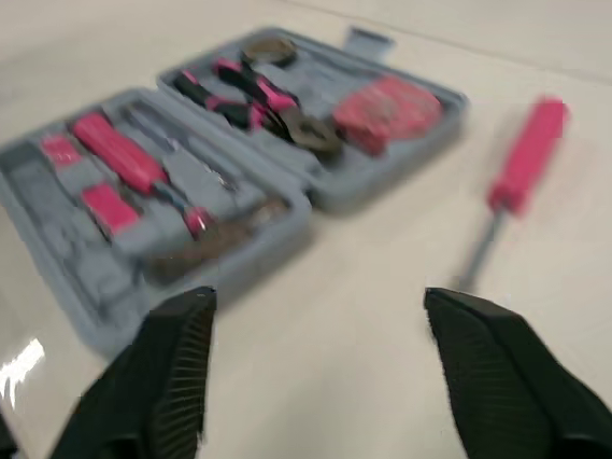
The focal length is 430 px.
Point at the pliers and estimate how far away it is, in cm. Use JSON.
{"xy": [271, 108], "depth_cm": 27.6}
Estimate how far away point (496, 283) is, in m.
0.181
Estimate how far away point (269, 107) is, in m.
0.278
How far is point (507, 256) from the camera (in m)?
0.189
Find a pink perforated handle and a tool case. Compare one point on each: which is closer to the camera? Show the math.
Pink perforated handle: pixel (535, 145), depth ≈ 21.9 cm
Tool case: pixel (54, 196), depth ≈ 25.8 cm
Compare the depths: 21.9 < 25.8
Closer to the camera: pink perforated handle
